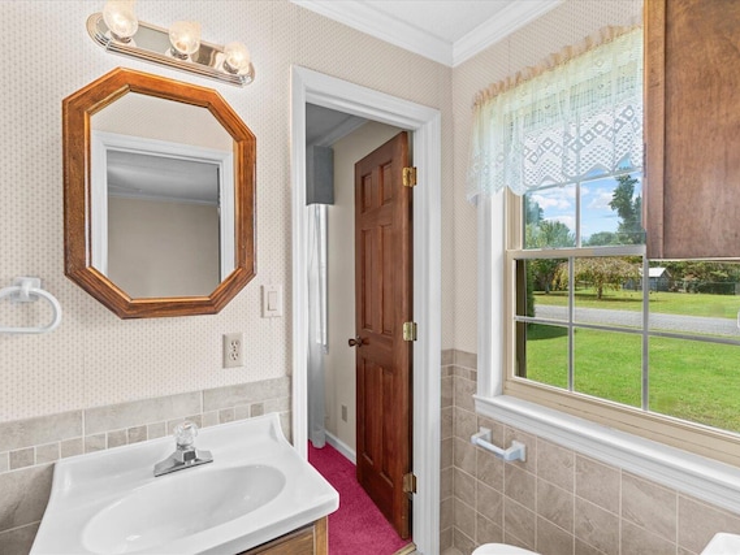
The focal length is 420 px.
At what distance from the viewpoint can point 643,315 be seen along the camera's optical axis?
1.45 metres

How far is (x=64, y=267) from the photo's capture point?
3.87 feet

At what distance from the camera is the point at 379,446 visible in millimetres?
2371

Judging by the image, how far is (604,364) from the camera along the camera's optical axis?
1.56m

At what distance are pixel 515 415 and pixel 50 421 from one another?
1.60m

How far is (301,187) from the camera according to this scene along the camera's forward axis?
5.13 ft

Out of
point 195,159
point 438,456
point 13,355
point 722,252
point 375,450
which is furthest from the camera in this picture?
point 375,450

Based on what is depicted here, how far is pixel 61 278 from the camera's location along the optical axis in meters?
1.18

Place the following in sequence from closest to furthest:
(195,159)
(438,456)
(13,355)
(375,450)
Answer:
(13,355)
(195,159)
(438,456)
(375,450)

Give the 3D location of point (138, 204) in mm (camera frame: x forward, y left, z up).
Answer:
(1290, 718, 226)

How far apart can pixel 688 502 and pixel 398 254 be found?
141cm

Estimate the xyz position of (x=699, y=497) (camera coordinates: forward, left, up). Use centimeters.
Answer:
(121, -96, -64)

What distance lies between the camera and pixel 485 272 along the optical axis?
187 cm

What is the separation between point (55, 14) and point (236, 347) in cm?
110

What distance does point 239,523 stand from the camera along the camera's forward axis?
99cm

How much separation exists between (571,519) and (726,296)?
937 mm

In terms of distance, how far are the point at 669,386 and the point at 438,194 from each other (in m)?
1.17

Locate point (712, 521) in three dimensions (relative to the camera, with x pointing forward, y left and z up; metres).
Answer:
(1.19, -0.98, -0.70)

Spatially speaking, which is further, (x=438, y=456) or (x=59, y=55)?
(x=438, y=456)

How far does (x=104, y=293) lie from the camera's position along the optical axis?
1212 millimetres

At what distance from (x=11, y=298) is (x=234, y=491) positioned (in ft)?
2.71

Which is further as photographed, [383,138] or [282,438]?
[383,138]
